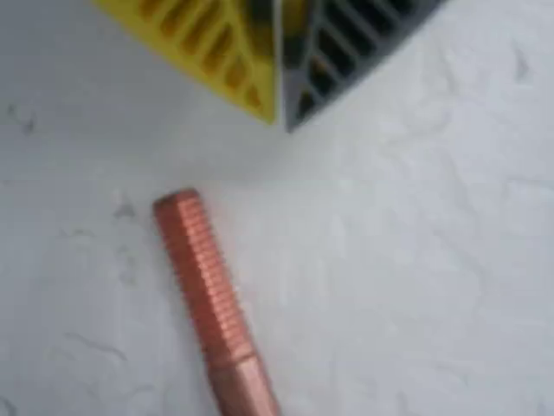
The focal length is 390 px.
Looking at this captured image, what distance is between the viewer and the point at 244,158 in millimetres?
147

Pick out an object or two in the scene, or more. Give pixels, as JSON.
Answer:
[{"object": "copper bolt", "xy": [209, 295]}]
